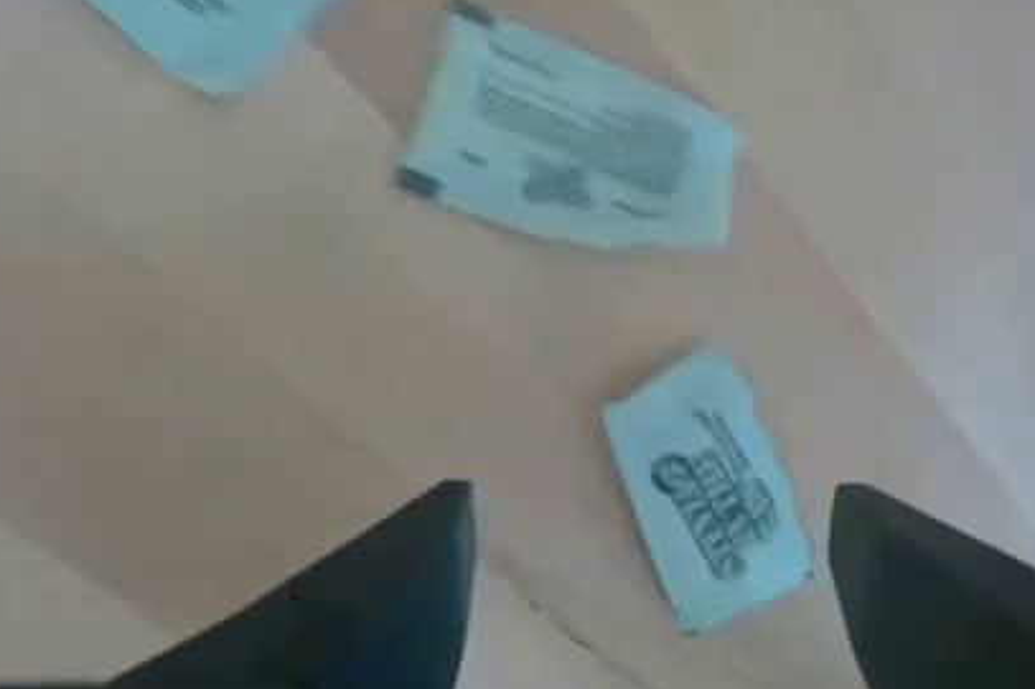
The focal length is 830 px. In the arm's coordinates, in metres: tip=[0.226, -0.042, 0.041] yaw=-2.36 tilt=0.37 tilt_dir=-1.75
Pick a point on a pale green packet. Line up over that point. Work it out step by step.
Pale green packet: pixel (565, 148)
Where the gripper would land: (550, 447)
Gap right in the picture ≈ 0.003 m
Gap up in the picture ≈ 0.055 m
Picture right, in the arm's axes = (cos(yaw), sin(yaw)) = (cos(-2.36), sin(-2.36)) = (-0.710, -0.704)
Picture up, in the arm's axes = (-sin(yaw), cos(yaw)) = (0.704, -0.710)
Move = gap right * picture right + gap up * picture up = 0.003 * (-0.710, -0.704) + 0.055 * (0.704, -0.710) = (0.037, -0.041) m
Goal = tip + move = (0.226, -0.042) + (0.037, -0.041) = (0.263, -0.083) m
Length of the move = sqrt(0.037^2 + (-0.041)^2) = 0.055 m
Already lined up (within 0.02 m)? 0.055 >= 0.02, so no
